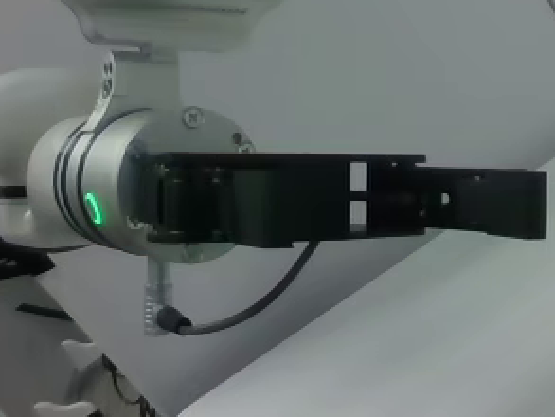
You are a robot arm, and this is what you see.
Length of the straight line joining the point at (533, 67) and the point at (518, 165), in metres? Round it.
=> roughly 0.07 m
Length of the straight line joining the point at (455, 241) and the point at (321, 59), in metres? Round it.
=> roughly 0.16 m
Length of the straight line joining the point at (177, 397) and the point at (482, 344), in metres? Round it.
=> roughly 0.28 m
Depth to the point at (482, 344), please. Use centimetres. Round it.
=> It's roughly 64 cm from the lens.
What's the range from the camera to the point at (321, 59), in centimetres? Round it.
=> Around 79 cm.
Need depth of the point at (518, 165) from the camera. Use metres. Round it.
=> 0.84 m.
